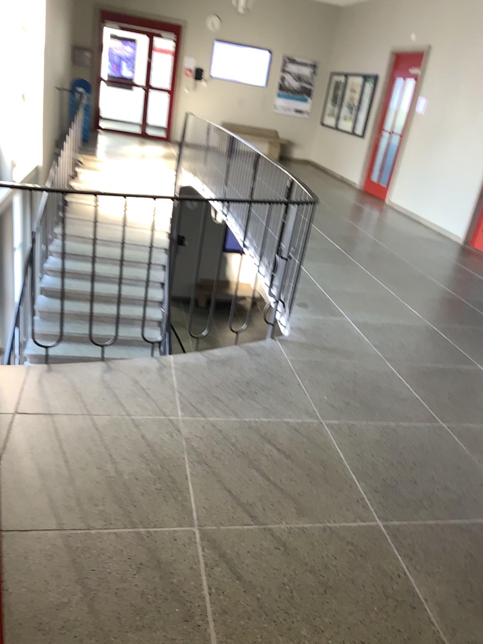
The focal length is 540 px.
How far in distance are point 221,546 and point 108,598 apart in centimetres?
42

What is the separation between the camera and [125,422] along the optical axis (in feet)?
7.97

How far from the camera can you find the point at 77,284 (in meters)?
2.73

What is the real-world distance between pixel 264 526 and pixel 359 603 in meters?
0.42

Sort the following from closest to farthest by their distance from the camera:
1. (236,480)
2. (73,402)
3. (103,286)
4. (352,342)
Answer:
(236,480) → (73,402) → (103,286) → (352,342)

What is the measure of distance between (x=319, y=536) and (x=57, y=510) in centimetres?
95

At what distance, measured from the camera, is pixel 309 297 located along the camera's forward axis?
173 inches

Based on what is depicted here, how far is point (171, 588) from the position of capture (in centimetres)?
169

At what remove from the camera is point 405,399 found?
10.0 ft

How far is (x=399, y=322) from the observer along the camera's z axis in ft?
13.7

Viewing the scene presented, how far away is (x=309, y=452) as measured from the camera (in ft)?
8.07

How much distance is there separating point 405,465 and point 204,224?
158 cm

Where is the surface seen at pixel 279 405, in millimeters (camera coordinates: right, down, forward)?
(191, 441, 2795)

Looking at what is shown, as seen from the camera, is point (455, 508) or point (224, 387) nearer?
point (455, 508)

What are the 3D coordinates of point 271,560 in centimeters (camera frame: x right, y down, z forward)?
(10, 83, 185)

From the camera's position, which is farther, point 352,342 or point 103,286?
point 352,342

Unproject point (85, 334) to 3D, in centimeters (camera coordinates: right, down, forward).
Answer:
(-82, 8, 282)

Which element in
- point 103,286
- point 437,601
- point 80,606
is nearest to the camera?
point 80,606

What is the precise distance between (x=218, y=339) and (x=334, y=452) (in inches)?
43.8

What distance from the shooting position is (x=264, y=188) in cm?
475

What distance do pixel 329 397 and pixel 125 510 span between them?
137cm

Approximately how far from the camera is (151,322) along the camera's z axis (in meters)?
2.96
